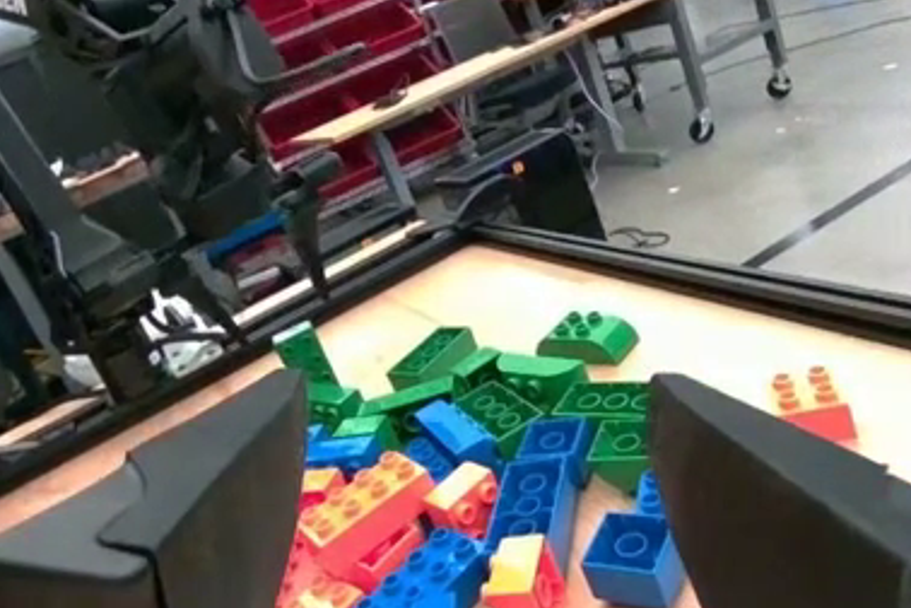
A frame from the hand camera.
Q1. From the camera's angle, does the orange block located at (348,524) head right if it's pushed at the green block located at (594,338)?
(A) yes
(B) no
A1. (A) yes

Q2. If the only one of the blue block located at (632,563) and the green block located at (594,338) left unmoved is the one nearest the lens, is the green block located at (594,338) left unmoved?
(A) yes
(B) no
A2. (B) no

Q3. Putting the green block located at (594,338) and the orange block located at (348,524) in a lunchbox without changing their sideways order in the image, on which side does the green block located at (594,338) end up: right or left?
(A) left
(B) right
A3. (B) right

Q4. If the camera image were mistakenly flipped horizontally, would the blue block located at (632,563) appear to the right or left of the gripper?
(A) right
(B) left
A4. (B) left

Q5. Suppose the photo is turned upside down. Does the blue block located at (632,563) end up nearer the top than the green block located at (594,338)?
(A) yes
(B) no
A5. (A) yes

